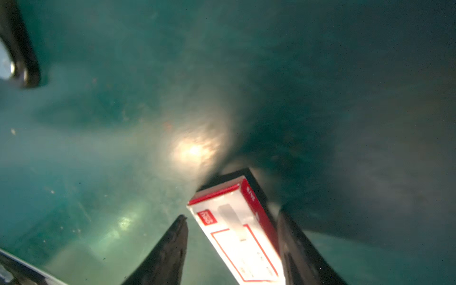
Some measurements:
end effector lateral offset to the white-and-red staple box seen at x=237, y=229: Right: 0.5 centimeters.
